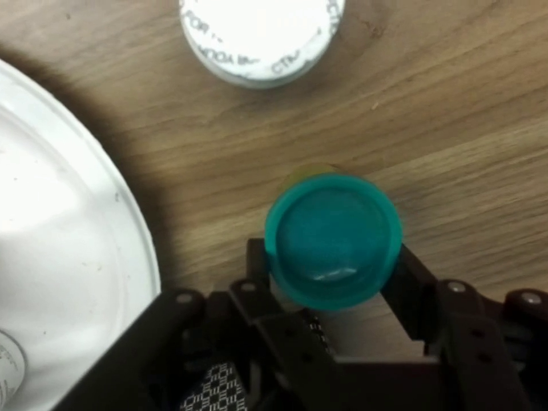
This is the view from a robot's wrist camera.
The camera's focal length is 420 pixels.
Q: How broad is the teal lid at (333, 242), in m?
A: approx. 0.050 metres
